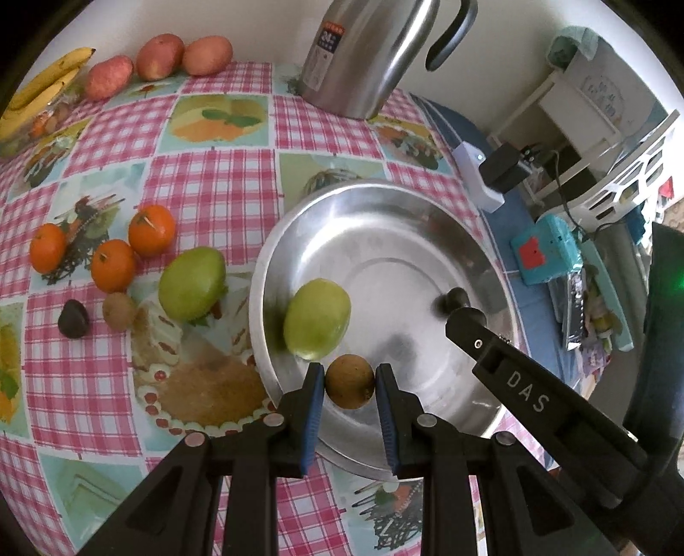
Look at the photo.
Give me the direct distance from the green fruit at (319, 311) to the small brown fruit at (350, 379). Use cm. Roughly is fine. roughly 5 cm
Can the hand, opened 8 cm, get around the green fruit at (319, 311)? yes
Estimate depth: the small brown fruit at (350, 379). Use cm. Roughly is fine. The small brown fruit at (350, 379) sits about 11 cm away.
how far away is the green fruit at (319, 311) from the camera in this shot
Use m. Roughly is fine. Depth: 0.15 m.
